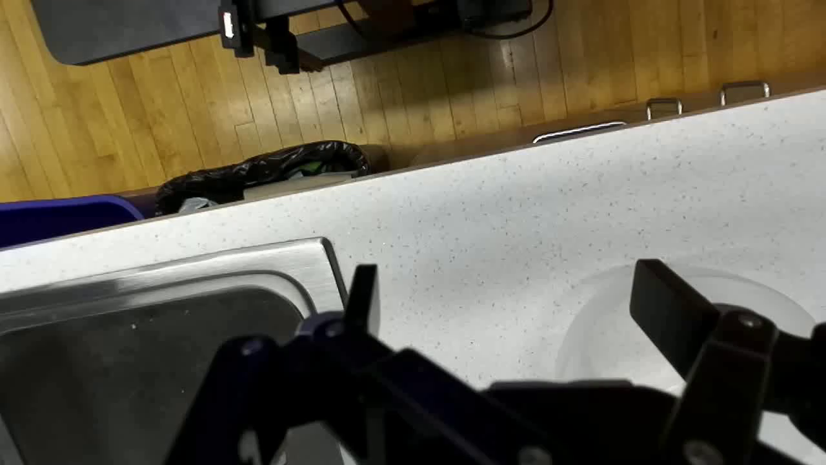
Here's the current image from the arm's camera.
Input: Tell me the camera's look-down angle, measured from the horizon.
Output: 75°
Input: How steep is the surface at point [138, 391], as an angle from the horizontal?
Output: 1°
